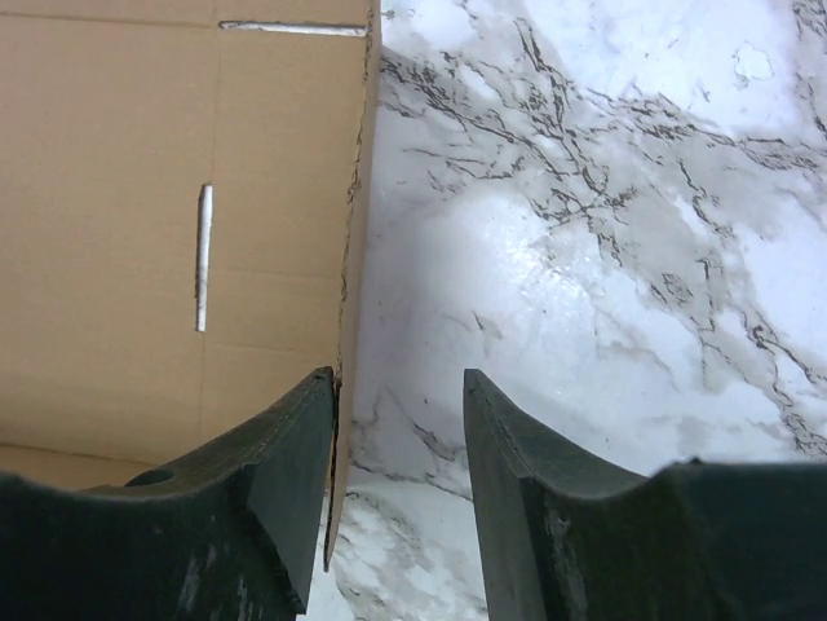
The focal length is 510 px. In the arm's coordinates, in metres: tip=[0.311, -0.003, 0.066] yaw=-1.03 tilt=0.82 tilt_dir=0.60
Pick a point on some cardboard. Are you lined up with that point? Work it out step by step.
Cardboard: at (138, 104)
Spot straight below the gripper: (413, 355)
Error right in the image ≈ -0.108 m
Error up in the image ≈ 0.103 m
Image right, in the arm's axes = (cos(yaw), sin(yaw)) = (cos(-1.03), sin(-1.03)) = (0.515, -0.857)
Image up, in the arm's axes = (-sin(yaw), cos(yaw)) = (0.857, 0.515)
Move = error right × image right + error up × image up = -0.108 × (0.515, -0.857) + 0.103 × (0.857, 0.515) = (0.033, 0.146) m
Goal = tip + move = (0.311, -0.003) + (0.033, 0.146) = (0.344, 0.143) m
Length of the move = √(0.033² + 0.146²) = 0.150 m
Lined up (within 0.02 m)? 0.150 ≥ 0.02, so no
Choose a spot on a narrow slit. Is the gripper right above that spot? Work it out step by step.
Narrow slit: at (204, 206)
Spot straight below the gripper: (413, 355)
Error right in the image ≈ -0.083 m
Error up in the image ≈ 0.062 m
Image right, in the arm's axes = (cos(yaw), sin(yaw)) = (cos(-1.03), sin(-1.03)) = (0.515, -0.857)
Image up, in the arm's axes = (-sin(yaw), cos(yaw)) = (0.857, 0.515)
Move = error right × image right + error up × image up = -0.083 × (0.515, -0.857) + 0.062 × (0.857, 0.515) = (0.010, 0.103) m
Goal = tip + move = (0.311, -0.003) + (0.010, 0.103) = (0.321, 0.100) m
Length of the move = √(0.010² + 0.103²) = 0.103 m
Lined up (within 0.02 m)? 0.103 ≥ 0.02, so no
